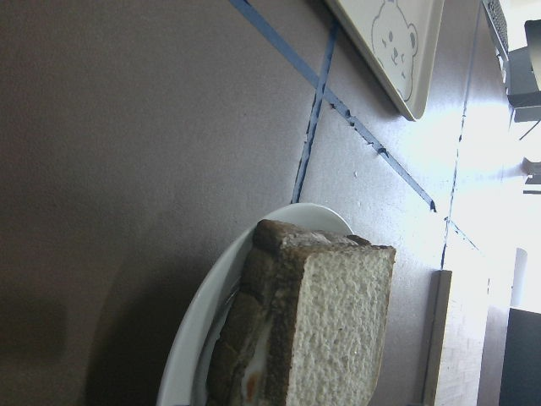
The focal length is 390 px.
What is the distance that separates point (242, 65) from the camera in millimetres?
217

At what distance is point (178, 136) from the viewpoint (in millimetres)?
187

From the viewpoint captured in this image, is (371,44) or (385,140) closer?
(371,44)

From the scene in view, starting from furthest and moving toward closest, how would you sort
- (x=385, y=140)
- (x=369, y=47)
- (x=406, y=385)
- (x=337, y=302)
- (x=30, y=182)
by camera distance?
(x=406, y=385), (x=385, y=140), (x=369, y=47), (x=337, y=302), (x=30, y=182)

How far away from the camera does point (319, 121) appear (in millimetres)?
279

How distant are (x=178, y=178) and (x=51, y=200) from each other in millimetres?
58

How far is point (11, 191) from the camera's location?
13.5 cm

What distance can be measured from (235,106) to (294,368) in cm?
13.6

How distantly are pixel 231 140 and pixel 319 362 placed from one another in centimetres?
12.1

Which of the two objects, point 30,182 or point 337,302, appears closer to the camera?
point 30,182

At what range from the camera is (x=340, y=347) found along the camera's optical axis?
0.649ft

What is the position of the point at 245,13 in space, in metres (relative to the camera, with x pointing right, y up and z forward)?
(-0.014, 0.105, 0.216)

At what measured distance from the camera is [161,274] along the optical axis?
18.4cm

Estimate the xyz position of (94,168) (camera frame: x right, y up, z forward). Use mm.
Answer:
(-70, 14, 156)

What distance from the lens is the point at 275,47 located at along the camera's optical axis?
0.782 ft

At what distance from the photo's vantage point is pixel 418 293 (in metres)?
0.461

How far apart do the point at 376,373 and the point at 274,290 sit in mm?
107

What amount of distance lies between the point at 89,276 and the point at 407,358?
0.390 m

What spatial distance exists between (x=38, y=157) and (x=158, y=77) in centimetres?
6.3

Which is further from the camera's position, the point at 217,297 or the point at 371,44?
the point at 371,44

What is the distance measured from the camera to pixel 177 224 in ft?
0.621

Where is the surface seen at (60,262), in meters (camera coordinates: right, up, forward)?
(-0.079, -0.022, 0.148)

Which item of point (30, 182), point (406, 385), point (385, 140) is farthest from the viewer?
point (406, 385)
